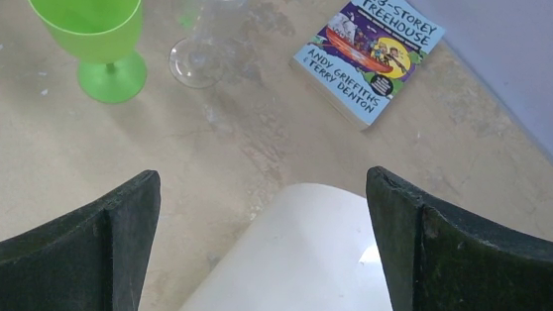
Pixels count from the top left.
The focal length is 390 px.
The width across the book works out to 13 centimetres.
